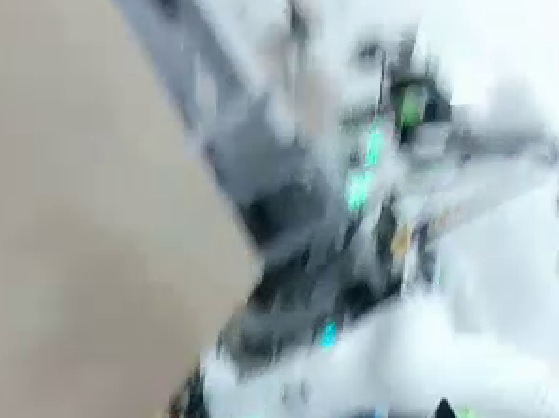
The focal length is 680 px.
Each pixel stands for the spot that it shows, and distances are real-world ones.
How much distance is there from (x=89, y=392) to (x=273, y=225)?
246.6 cm

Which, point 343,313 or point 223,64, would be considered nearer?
point 343,313

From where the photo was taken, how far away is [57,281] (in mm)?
652

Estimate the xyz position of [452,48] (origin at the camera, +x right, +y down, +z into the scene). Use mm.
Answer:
(1129, -1048, 4268)

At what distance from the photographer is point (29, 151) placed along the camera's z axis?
0.702 meters

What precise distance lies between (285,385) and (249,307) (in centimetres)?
197.2

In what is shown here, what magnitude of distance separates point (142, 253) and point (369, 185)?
193.4 cm

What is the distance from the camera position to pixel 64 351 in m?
0.615

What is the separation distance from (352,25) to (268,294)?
2137 mm

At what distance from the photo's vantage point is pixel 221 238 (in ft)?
3.475

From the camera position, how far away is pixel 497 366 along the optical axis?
86.9 centimetres

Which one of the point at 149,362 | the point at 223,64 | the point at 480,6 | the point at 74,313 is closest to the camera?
the point at 74,313

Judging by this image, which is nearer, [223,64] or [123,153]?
[123,153]

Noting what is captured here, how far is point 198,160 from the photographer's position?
1.113 meters

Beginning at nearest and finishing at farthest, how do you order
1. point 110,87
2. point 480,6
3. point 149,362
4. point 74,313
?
1. point 74,313
2. point 149,362
3. point 110,87
4. point 480,6

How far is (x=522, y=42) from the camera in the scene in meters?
4.111

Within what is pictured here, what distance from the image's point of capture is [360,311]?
114.95 inches

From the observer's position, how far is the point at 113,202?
81.9 centimetres

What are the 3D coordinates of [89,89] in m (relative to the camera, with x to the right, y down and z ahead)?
(-0.253, -0.164, 0.886)

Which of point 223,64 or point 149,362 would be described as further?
point 223,64

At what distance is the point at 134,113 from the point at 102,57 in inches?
3.83

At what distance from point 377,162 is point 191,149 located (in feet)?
6.202

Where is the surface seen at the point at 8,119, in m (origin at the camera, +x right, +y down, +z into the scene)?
(-0.290, -0.100, 0.693)
